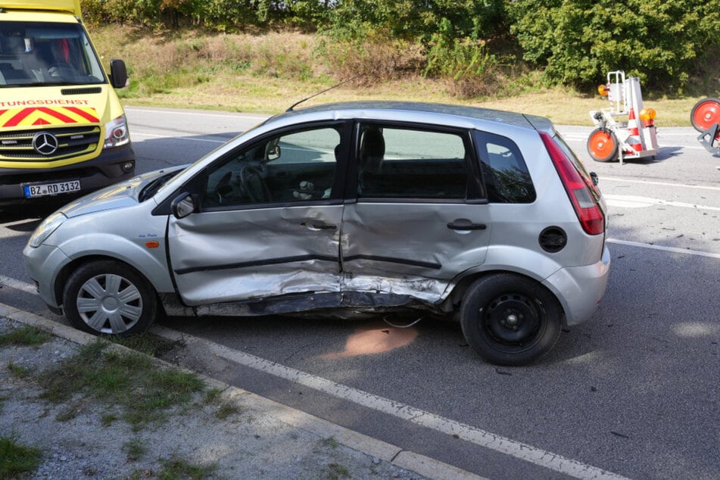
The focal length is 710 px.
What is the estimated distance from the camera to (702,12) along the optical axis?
2167 centimetres

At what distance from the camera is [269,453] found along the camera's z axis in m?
3.66

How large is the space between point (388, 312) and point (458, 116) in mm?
1462

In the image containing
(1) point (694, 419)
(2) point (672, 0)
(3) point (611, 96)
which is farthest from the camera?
(2) point (672, 0)

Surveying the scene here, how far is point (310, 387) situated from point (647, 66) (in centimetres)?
2063

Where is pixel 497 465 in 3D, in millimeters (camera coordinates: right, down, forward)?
(722, 1187, 3750)

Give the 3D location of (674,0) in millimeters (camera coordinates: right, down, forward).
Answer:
(9347, -7111, 21125)

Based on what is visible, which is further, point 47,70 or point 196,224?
point 47,70

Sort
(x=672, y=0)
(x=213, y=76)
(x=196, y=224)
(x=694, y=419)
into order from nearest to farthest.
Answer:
(x=694, y=419) < (x=196, y=224) < (x=672, y=0) < (x=213, y=76)

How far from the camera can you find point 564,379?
4688 millimetres

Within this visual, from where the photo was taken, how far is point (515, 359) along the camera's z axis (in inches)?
189

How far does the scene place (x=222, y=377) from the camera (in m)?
4.73

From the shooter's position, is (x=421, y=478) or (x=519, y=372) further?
(x=519, y=372)

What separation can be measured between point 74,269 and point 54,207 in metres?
4.67

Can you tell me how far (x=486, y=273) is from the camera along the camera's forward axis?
15.8ft

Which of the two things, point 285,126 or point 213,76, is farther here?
point 213,76

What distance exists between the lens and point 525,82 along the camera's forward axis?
2477cm

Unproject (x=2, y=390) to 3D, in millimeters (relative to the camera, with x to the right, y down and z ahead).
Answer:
(-2145, 902, 4273)

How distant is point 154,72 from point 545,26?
16.3m

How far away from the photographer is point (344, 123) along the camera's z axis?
4965 mm

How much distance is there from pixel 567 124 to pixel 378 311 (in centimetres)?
1398

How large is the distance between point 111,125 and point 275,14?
1066 inches

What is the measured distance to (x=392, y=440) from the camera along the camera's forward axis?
13.1 feet
